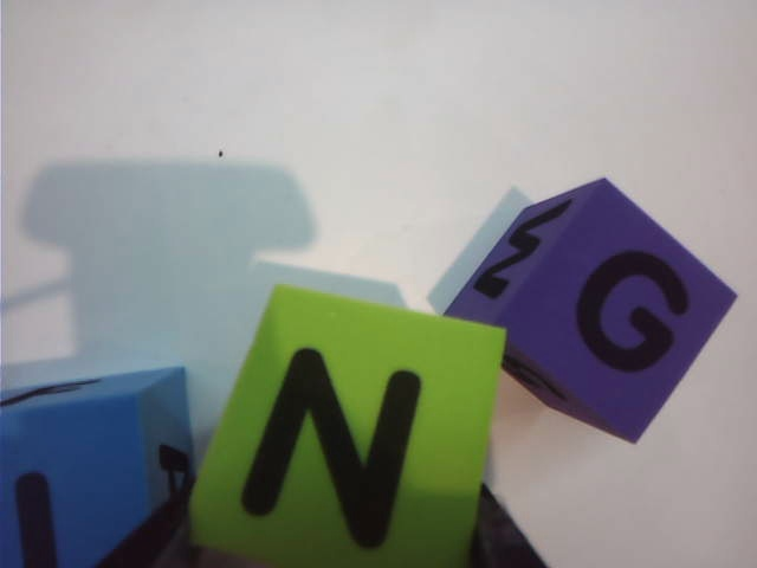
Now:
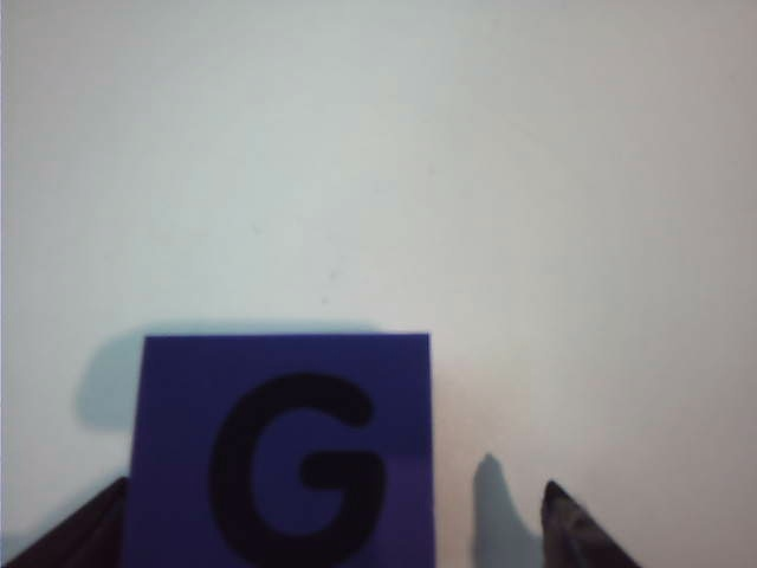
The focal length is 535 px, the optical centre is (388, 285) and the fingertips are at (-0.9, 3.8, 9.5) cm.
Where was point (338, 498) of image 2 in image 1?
[642, 339]
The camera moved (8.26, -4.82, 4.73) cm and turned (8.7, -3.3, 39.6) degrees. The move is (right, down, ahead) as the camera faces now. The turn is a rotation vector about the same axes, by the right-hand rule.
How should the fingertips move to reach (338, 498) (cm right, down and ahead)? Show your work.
Same point in image 1: (642, 339)
Lens distortion: small
Without the rotation = (642, 339) rotated by (-8.7, 3.3, -39.6) degrees = (681, 226)
Parallax in x = 681 - 338 = 343 px
Pixels from centre = 681 - 388 = 293 px
Depth = (focal length * move right - pixels from centre * move ahead) / parallax = (535 * 8.26 - 293 * 4.73) / 343 = (4419.1 - 1385.89) / 343 = 3033.21 / 343 = 8.8 cm
Right of the camera = (x - centre x) * depth / focal length = (338 - 388) * 8.8 / 535 = -0.8 cm
Down from the camera = (y - centre y) * depth / focal length = (498 - 285) * 8.8 / 535 = 3.5 cm
Offset = (right, down, depth) - fingertips = (-0.8, 3.5, 8.8) - (-0.9, 3.8, 9.5) = (0.1, -0.3, -0.7) cm
If I closed now, would that point be between the fingertips? yes
